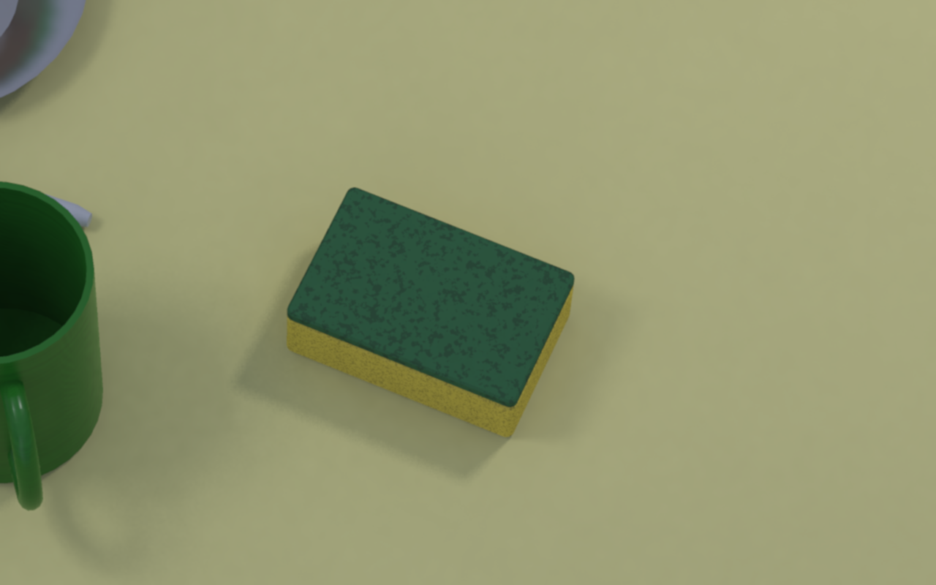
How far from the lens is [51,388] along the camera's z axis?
1722mm

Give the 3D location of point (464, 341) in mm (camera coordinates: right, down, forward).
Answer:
(-1, 21, 1785)

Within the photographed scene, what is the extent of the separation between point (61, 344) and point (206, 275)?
149 mm

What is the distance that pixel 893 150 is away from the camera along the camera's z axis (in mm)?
1881

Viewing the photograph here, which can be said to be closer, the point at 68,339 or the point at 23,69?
the point at 68,339

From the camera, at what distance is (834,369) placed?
1.826 m

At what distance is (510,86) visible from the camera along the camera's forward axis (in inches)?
74.32

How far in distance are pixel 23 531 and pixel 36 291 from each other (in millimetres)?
104

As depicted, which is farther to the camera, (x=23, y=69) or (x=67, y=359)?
(x=23, y=69)

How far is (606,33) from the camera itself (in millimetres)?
1903

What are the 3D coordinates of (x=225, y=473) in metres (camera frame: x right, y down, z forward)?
(-0.103, 0.077, 1.790)

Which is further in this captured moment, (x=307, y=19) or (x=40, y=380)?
(x=307, y=19)

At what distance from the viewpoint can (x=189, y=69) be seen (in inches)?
74.20

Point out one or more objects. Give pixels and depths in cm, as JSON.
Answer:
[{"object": "mug", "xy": [31, 312], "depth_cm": 181.6}]

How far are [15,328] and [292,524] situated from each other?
0.491 ft

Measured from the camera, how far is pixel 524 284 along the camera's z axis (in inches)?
70.86

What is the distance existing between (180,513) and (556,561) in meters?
0.160

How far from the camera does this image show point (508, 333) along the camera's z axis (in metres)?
1.788
